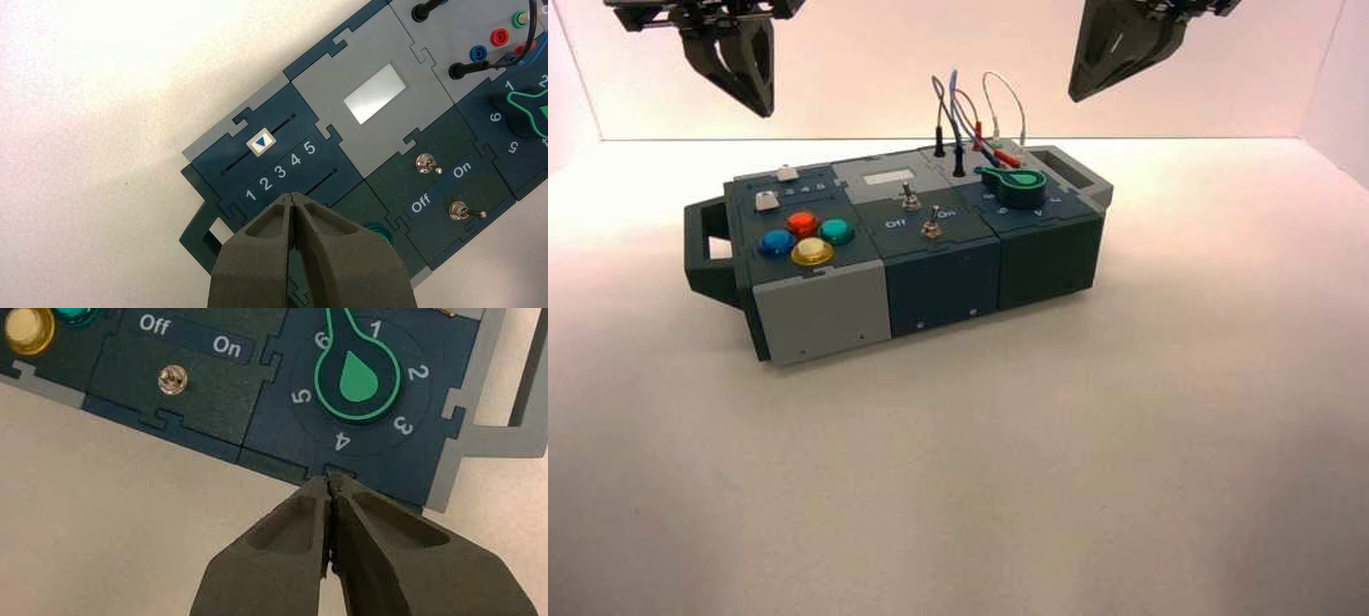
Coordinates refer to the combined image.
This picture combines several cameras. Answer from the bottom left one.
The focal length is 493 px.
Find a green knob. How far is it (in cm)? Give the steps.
Pixel: (355, 373)
Edges: (320, 353), (399, 367)
Apparent span = √((399 - 320)² + (367 - 353)²) = 80 px
True span ≈ 3.8 cm
Depth = focal length · true span / apparent span = 493 · 3.8 / 80 = 23.4 cm
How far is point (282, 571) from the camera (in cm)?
8.0
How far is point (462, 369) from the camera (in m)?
0.245
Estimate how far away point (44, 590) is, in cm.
36.3
